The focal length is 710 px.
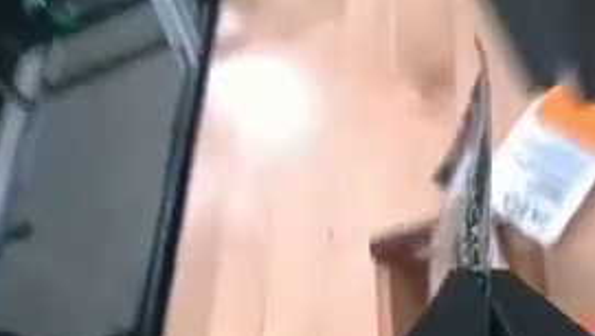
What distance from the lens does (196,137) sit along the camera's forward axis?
605mm

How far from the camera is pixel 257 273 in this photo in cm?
49.4

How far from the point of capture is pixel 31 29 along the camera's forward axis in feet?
2.692

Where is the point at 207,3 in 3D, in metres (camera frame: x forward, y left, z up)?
(0.676, 0.080, 0.151)

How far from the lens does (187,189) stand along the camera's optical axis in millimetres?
579

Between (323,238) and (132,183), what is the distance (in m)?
0.214

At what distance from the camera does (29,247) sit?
2.329 metres

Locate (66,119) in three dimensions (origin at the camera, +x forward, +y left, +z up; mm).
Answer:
(2546, 769, 160)

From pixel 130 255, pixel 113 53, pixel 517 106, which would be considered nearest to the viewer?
pixel 517 106

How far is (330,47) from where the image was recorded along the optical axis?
21.80 inches

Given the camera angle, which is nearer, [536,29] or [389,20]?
[536,29]

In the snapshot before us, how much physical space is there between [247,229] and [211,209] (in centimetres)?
4.5

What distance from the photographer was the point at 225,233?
531 millimetres

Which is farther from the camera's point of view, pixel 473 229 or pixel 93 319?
pixel 93 319

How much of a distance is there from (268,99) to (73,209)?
6.012 ft

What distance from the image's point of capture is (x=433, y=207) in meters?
0.430

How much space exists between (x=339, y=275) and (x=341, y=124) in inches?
4.59

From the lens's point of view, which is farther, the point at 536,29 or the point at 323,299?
the point at 323,299

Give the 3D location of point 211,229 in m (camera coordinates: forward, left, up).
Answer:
(0.542, 0.062, -0.046)

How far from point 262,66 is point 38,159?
211.3cm

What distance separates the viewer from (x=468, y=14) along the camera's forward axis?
483 millimetres

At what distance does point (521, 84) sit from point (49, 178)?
87.29 inches

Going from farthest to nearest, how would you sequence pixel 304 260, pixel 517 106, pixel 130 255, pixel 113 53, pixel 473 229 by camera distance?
pixel 113 53
pixel 130 255
pixel 304 260
pixel 517 106
pixel 473 229
